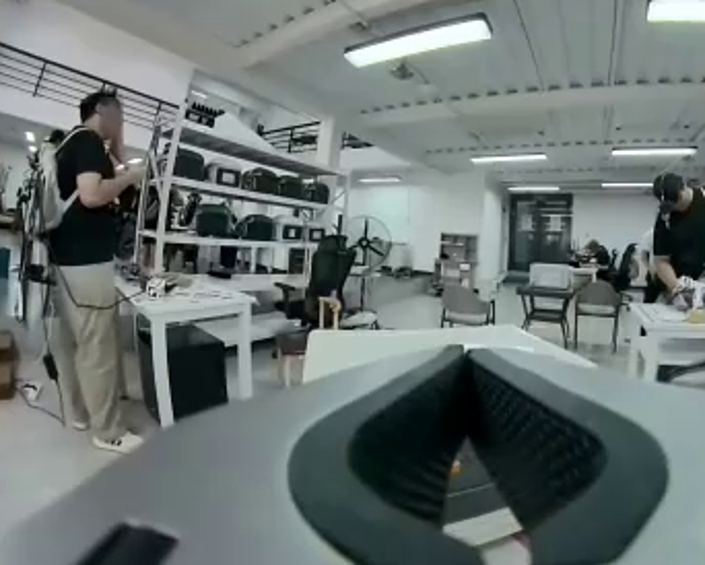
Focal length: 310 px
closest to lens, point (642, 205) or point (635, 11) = point (635, 11)
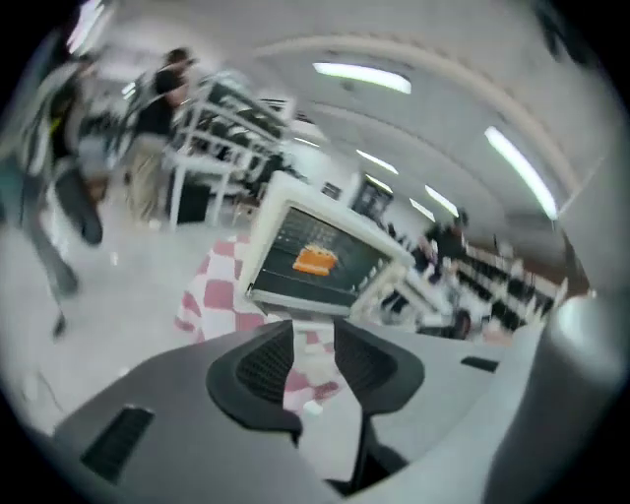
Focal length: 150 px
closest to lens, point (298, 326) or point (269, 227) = point (269, 227)
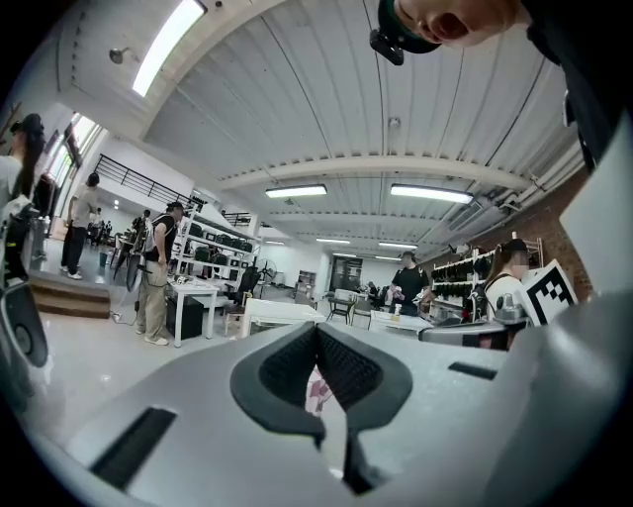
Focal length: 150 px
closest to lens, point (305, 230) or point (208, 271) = point (208, 271)
